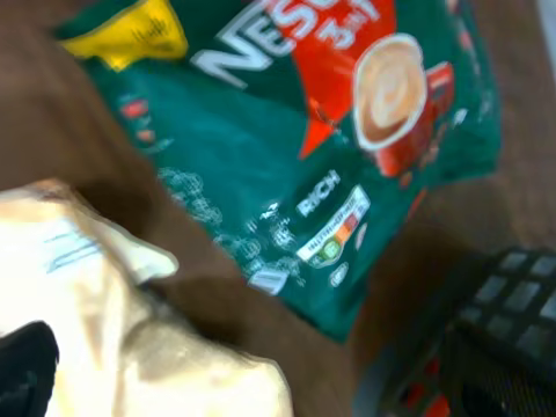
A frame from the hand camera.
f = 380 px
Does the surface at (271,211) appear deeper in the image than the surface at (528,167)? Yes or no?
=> No
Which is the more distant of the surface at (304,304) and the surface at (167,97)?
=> The surface at (304,304)
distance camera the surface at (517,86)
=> 37.5 centimeters
